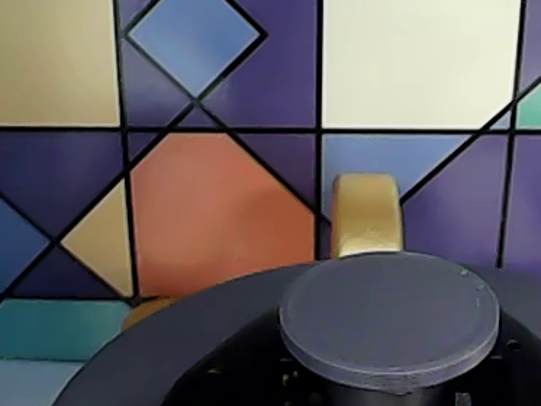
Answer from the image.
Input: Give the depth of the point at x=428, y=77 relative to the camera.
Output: 258 mm.
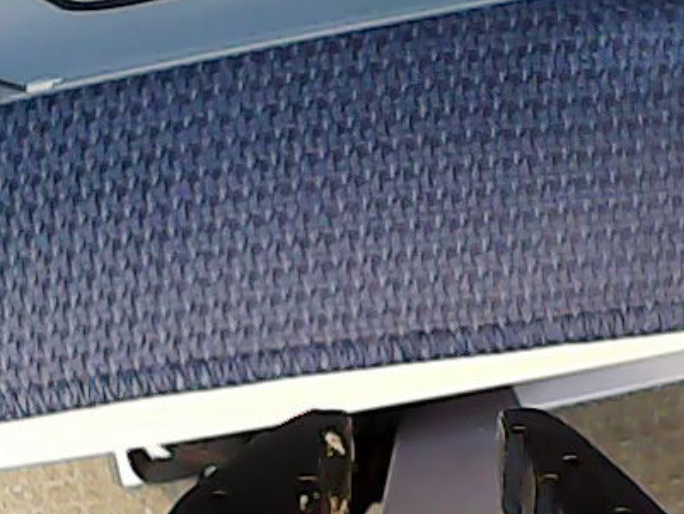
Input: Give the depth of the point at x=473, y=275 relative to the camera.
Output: 393 mm.
